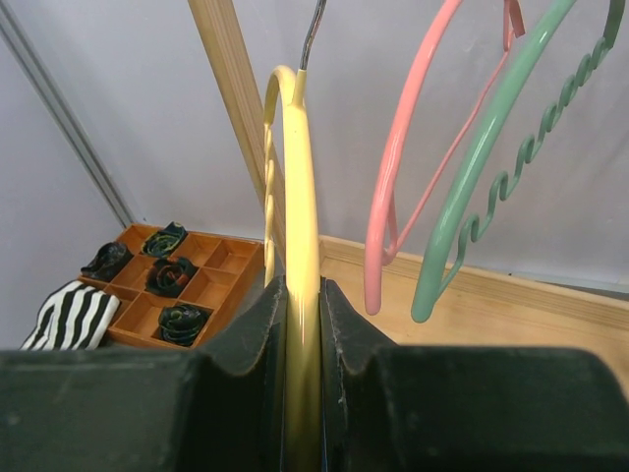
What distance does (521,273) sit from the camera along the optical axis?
697mm

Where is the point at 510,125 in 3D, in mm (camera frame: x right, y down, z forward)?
(281, -161, 535)

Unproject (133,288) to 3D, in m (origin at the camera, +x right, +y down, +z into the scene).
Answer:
(-0.344, 0.094, 0.750)

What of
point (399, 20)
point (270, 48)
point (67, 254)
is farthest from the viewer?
point (67, 254)

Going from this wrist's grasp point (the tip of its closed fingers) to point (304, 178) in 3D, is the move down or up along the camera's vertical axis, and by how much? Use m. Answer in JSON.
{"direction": "up", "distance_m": 0.042}

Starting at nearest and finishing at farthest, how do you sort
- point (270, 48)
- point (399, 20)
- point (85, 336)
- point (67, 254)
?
point (399, 20), point (270, 48), point (85, 336), point (67, 254)

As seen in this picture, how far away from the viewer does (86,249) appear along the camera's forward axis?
0.891 meters

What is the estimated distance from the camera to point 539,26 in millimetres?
215

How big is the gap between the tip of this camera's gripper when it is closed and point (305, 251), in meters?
0.022

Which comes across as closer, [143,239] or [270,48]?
[270,48]

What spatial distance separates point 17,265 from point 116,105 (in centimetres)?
36.8

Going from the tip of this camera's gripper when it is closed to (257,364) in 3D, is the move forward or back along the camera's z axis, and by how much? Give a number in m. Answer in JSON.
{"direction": "back", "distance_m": 0.084}

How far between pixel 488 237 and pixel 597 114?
24.8 centimetres

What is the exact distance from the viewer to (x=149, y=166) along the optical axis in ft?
2.737

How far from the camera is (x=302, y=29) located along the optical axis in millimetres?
542

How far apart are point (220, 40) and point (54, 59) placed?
0.536 m

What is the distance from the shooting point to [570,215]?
23.47 inches

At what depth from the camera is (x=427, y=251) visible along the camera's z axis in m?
0.212

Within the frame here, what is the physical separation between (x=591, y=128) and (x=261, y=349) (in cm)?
59.5

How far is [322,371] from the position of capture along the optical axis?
0.109 metres

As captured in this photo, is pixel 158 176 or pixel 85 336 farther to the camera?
pixel 158 176

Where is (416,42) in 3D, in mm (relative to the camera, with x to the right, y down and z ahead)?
(141, -261, 505)

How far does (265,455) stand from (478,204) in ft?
2.098

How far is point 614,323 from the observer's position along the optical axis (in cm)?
56.8

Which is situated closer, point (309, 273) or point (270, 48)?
point (309, 273)

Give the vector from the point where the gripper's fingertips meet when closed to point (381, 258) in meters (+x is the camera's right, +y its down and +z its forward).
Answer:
(0.044, -0.008, 0.075)
